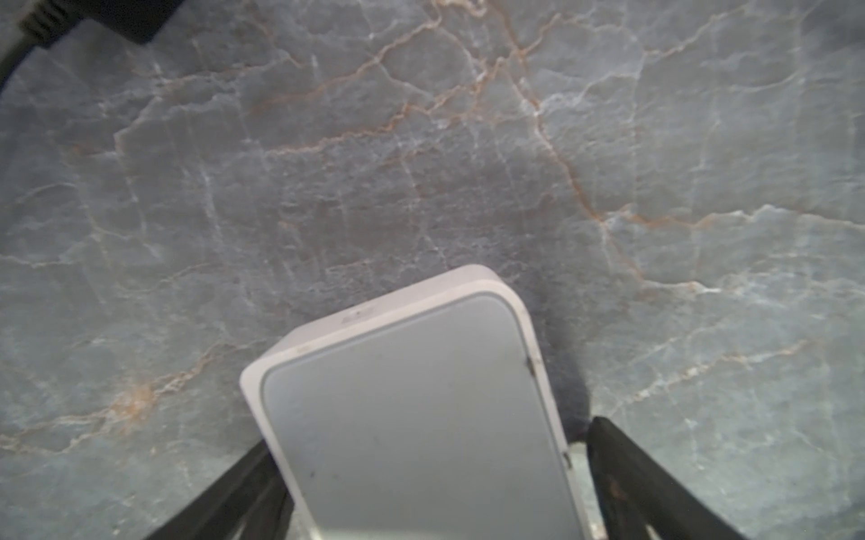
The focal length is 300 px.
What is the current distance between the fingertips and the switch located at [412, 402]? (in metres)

The gap is 0.030 metres.

